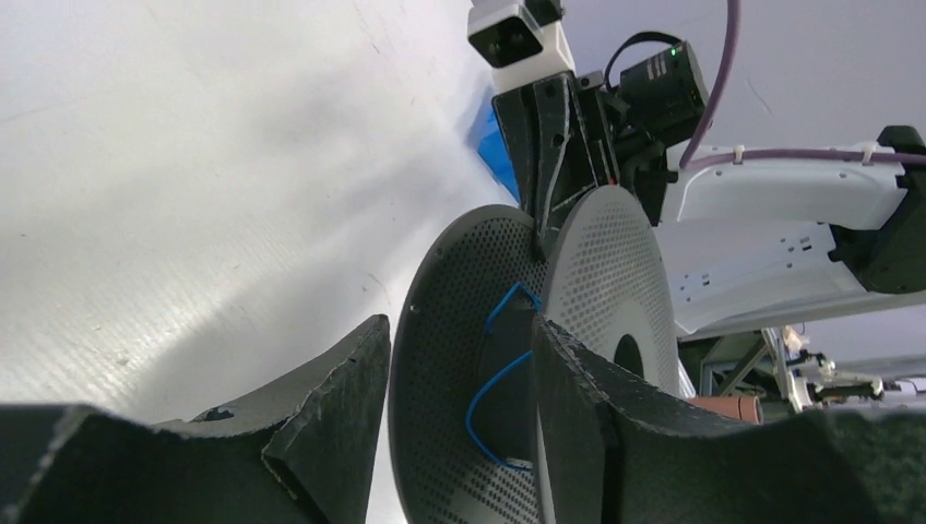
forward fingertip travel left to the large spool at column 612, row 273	0.05 metres
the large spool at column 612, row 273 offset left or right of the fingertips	Right: 0.07 metres
